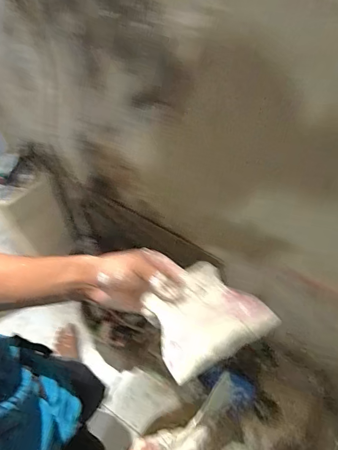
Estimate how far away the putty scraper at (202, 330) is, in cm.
38.1
